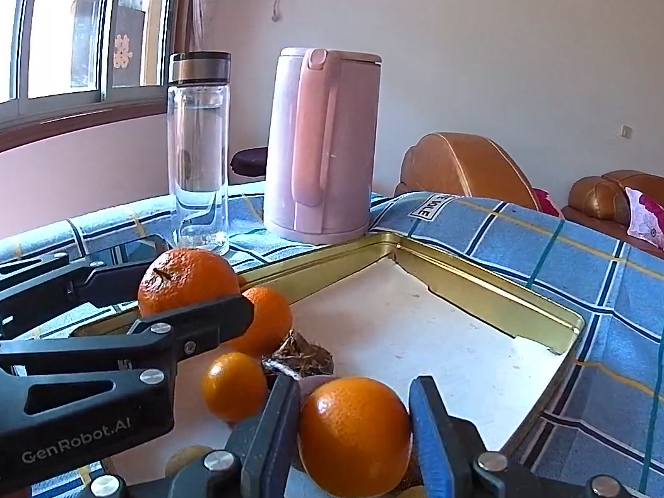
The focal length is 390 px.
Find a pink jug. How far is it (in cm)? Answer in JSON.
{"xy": [320, 155], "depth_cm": 36.3}
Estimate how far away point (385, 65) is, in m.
2.144
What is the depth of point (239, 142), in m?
2.414
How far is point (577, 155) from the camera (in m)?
2.262
